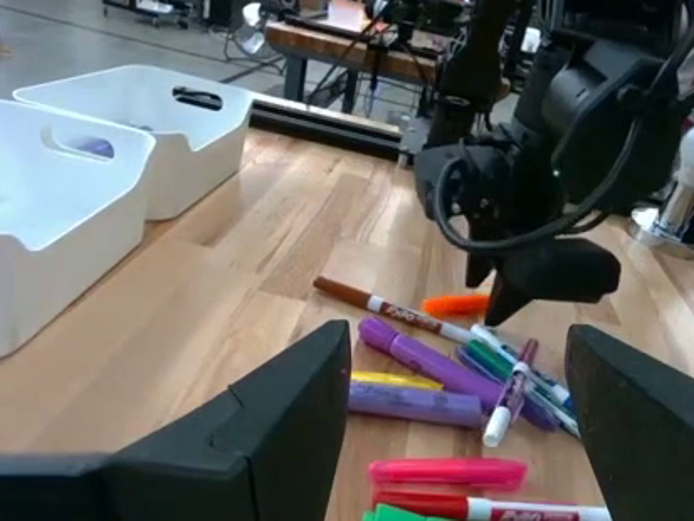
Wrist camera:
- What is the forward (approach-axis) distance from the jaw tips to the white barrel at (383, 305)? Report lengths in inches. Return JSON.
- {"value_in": 11.0}
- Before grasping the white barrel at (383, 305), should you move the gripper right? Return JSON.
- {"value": false}
